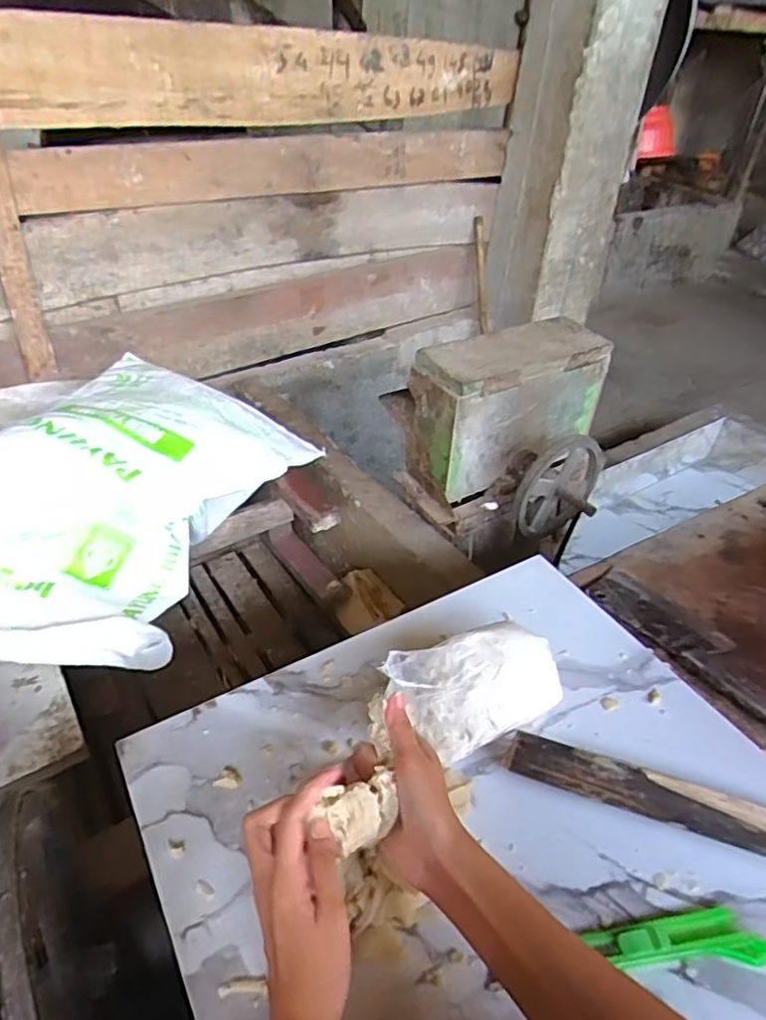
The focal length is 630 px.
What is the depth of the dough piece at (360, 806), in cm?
42.1
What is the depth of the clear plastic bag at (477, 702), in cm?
54.8
